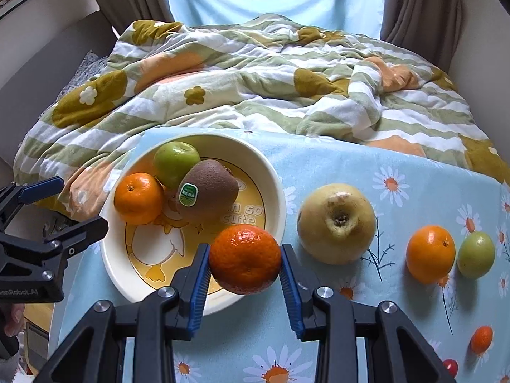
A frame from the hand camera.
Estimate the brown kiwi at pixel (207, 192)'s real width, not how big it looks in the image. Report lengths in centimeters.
6.2 cm
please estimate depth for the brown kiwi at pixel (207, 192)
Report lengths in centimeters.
19.4 cm
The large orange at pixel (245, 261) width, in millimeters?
35 mm
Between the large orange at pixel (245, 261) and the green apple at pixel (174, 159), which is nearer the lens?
the large orange
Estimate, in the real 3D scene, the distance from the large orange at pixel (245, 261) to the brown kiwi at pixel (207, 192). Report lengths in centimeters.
10.8 cm
